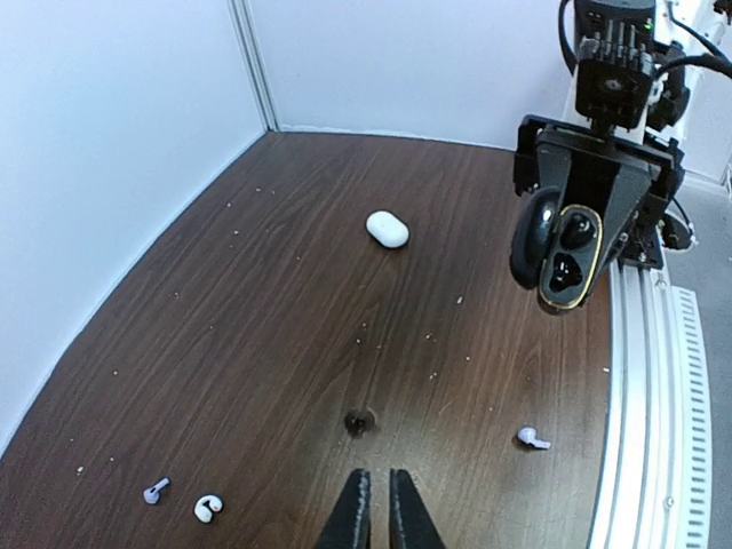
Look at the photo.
How wide should I open the fingers to get around the white pebble-like case at (384, 225)? Report lengths in cm. Reply in plain English. 4.0 cm
Find the distance between the white pebble-like case at (384, 225) and the camera. Report lengths in cm. Reply in plain English. Roughly 50.3 cm from the viewpoint.
